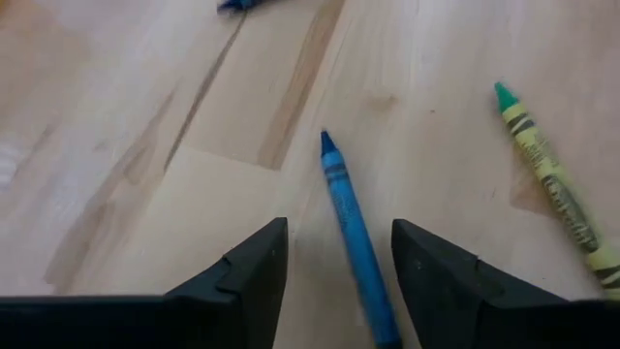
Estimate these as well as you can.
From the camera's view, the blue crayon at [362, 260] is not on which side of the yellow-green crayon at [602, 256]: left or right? Right
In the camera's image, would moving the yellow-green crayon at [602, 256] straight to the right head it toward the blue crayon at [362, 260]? No
